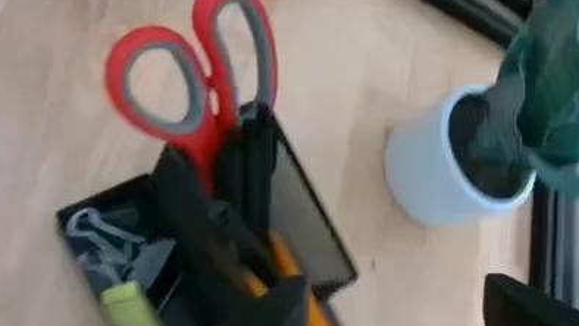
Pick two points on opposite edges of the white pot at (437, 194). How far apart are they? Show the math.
Real span: about 8.6 cm
Opposite edges: (423, 113), (482, 215)
Span in pixels = sqrt((482 - 423)^2 + (215 - 113)^2) = 118 px
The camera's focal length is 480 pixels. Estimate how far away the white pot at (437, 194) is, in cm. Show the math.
Distance = focal length * real span / span in pixels = 480 * 8.6 / 118 = 35.0 cm
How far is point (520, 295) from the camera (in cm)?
9.1
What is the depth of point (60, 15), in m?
0.284
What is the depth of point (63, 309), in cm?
25.7
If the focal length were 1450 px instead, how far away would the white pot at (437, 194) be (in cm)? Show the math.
Distance = focal length * real span / span in pixels = 1450 * 8.6 / 118 = 105.7 cm
